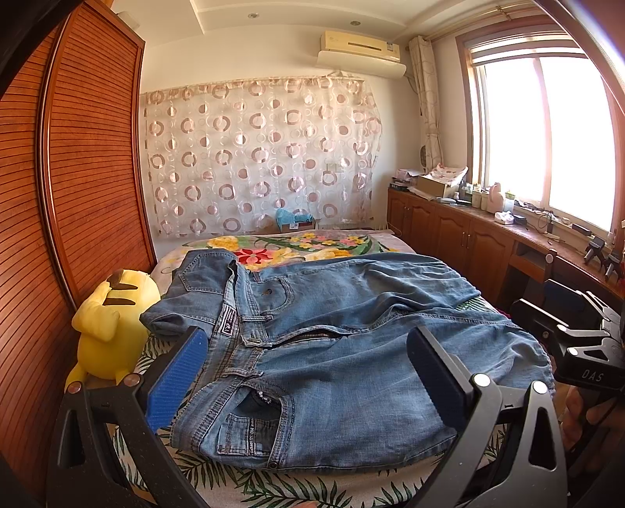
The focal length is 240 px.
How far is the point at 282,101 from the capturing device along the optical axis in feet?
5.492

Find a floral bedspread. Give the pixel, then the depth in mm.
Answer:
[297, 246], 1320 mm

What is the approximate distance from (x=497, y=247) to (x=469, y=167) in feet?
2.677

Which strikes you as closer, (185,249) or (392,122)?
(185,249)

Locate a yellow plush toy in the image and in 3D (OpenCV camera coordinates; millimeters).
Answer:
(113, 324), at (-443, 145, 410)

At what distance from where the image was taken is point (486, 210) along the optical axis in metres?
1.345

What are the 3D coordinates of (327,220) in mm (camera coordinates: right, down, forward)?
(187, -371, 2139)

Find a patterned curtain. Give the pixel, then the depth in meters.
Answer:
[258, 156], 1.827 meters

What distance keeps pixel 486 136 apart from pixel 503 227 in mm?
891

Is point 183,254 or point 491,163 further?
point 491,163

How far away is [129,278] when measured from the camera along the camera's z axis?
57.3 centimetres

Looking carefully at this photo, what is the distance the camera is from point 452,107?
1.444 m

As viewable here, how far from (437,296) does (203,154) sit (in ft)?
6.385

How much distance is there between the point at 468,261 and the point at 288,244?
115.1 cm

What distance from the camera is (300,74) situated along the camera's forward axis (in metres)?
1.595

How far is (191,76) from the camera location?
1.412m

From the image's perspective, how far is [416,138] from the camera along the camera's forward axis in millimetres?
1963

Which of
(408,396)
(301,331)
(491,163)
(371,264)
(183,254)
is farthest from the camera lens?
(491,163)

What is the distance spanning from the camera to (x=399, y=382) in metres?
0.240

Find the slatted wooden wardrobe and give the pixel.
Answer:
(78, 176)

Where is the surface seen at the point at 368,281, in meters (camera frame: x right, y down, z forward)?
(0.125, 0.039, 0.474)
